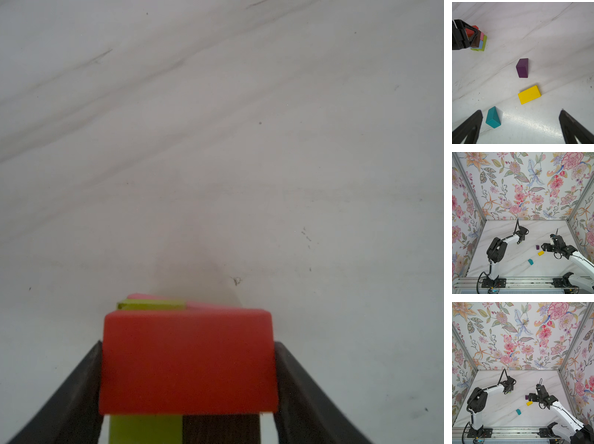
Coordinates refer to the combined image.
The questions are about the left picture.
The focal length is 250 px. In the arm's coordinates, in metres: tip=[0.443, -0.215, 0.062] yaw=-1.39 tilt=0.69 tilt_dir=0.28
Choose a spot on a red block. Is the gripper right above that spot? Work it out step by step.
Red block: pixel (188, 361)
Spot straight below the gripper: (187, 359)
Error right in the picture ≈ 0.001 m
Error up in the picture ≈ 0.002 m
Picture right, in the arm's axes = (cos(yaw), sin(yaw)) = (cos(-1.39), sin(-1.39)) = (0.180, -0.984)
Picture up, in the arm's axes = (-sin(yaw), cos(yaw)) = (0.984, 0.180)
Move = error right * picture right + error up * picture up = 0.001 * (0.180, -0.984) + 0.002 * (0.984, 0.180) = (0.002, -0.001) m
New position = tip + move = (0.443, -0.215) + (0.002, -0.001) = (0.445, -0.216) m
Length of the move = sqrt(0.002^2 + (-0.001)^2) = 0.002 m
Lined up (within 0.02 m)? 0.002 < 0.02, so yes
